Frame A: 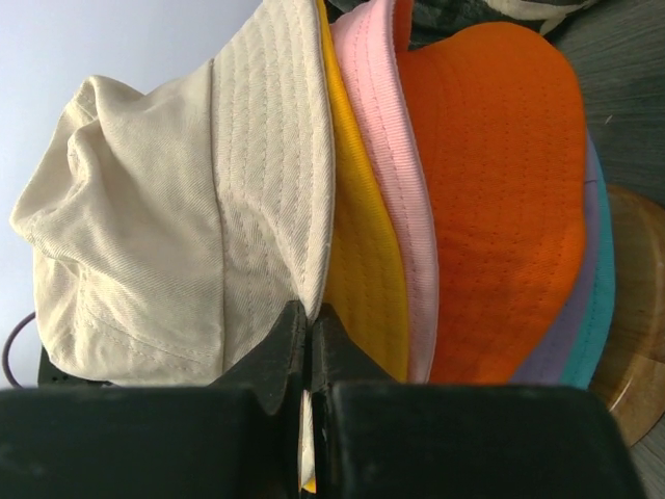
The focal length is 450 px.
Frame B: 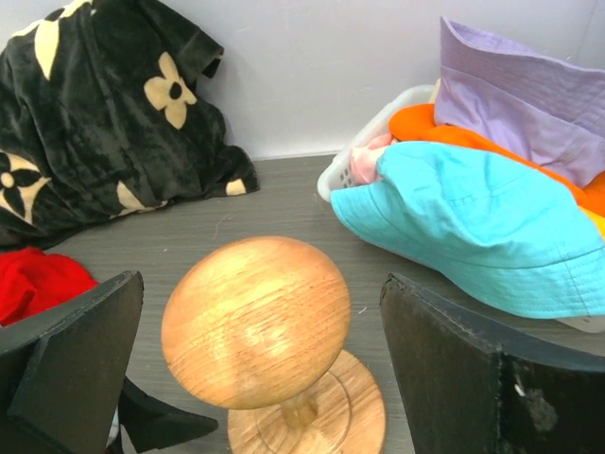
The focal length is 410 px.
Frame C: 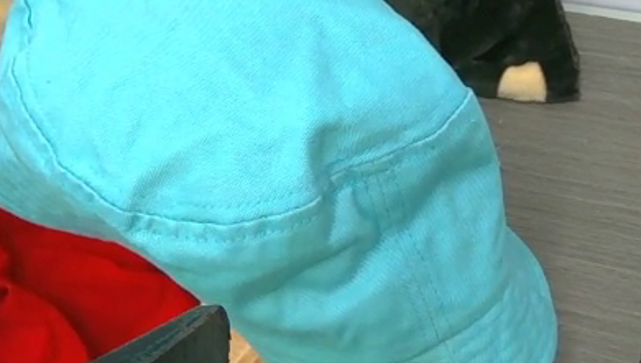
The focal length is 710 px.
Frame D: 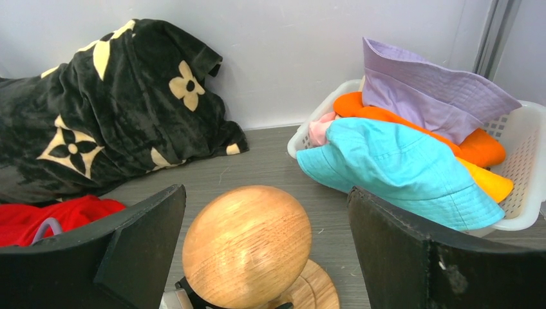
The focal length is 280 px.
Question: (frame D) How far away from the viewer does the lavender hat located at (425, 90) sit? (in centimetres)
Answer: 40.4 cm

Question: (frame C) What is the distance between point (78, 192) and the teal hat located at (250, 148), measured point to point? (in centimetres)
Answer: 5.4 cm

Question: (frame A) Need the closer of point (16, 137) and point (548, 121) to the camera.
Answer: Point (548, 121)

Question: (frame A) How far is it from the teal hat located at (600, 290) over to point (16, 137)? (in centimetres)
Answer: 93.1 cm

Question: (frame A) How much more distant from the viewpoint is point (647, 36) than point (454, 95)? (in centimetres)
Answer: 10.8 cm

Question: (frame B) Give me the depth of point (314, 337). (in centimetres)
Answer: 22.9 cm

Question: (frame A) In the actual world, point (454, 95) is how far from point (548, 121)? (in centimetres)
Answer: 3.4 cm

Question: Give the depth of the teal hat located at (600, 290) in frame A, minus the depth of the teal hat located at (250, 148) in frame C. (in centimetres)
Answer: -3.7 cm

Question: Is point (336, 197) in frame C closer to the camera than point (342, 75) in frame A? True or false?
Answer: False

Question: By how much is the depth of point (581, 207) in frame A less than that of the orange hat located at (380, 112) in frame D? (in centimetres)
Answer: 28.7 cm

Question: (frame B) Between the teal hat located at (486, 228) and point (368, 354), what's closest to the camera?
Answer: The teal hat located at (486, 228)

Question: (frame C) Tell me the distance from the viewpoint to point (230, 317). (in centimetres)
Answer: 24.5 cm

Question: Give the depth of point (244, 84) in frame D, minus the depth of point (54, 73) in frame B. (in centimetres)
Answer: 17.3 cm

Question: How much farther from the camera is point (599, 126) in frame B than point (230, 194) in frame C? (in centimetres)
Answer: 19.5 cm

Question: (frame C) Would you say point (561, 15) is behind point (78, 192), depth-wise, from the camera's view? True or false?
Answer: True

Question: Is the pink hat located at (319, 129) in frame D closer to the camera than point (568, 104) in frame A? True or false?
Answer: False

